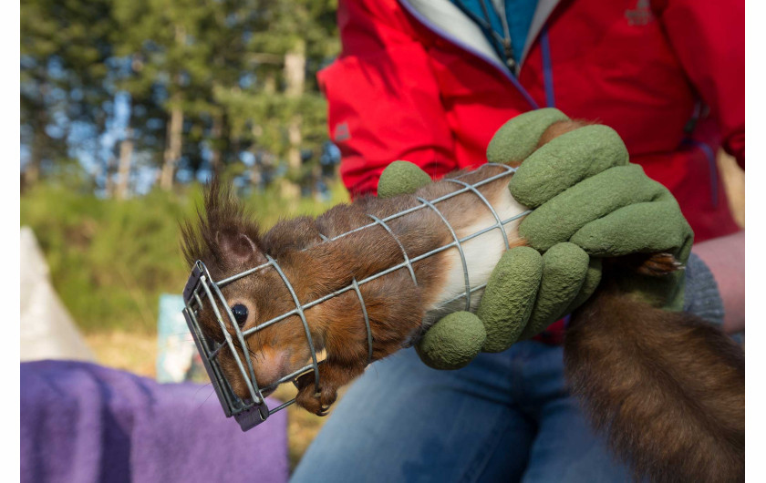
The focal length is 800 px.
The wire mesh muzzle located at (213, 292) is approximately 6.1 centimetres in width.
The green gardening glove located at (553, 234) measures 13.3 centimetres across.
